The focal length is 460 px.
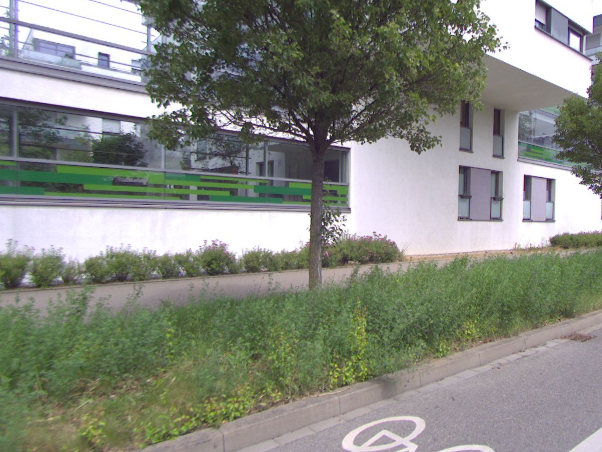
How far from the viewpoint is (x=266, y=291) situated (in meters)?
8.29

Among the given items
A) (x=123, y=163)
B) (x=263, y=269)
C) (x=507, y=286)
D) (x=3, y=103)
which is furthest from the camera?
(x=123, y=163)

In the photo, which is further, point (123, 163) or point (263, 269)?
point (123, 163)

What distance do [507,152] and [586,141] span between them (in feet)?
27.5

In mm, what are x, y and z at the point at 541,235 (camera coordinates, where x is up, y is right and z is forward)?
(-503, 12710, 23126)

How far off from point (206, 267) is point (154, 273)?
114 cm

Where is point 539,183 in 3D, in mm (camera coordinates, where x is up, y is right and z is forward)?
(2132, 12512, 22977)

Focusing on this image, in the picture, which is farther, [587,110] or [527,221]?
[527,221]

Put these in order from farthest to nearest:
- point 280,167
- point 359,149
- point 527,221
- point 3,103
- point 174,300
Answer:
point 527,221, point 280,167, point 359,149, point 3,103, point 174,300

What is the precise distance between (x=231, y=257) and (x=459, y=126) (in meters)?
11.4

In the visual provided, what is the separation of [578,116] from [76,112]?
12956 millimetres

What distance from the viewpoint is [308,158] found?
1934 centimetres

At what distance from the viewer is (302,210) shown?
562 inches

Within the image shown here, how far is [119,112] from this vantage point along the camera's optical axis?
11.3 m

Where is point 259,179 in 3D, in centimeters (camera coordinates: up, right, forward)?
(131, -117, 1359)

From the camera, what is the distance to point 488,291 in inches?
243

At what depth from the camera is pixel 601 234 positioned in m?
24.8

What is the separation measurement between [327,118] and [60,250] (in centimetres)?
776

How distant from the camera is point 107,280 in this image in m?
10.1

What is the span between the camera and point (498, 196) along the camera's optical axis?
66.8 ft

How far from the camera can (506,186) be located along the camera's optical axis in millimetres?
21026

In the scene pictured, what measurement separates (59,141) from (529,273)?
10.8 metres

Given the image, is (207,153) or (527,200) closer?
(207,153)
